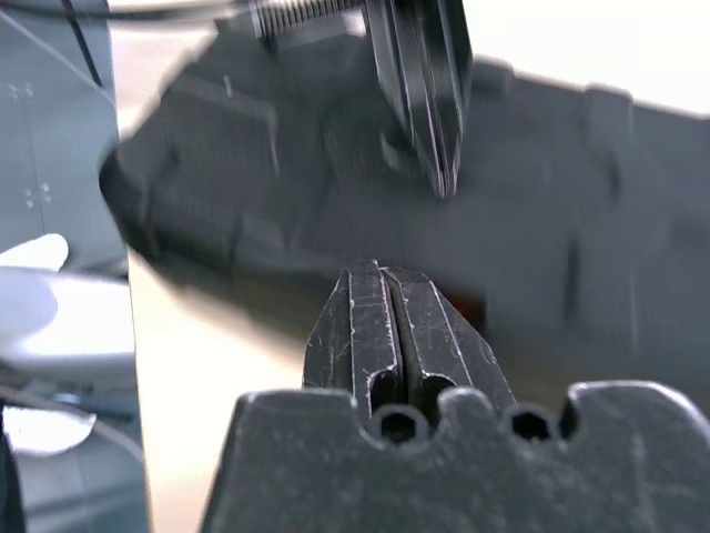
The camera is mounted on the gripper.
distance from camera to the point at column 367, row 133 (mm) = 154
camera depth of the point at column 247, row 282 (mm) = 138
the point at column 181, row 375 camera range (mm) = 176
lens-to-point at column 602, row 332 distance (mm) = 132
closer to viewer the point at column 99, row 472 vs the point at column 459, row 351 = point at column 459, row 351
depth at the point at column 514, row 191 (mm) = 151
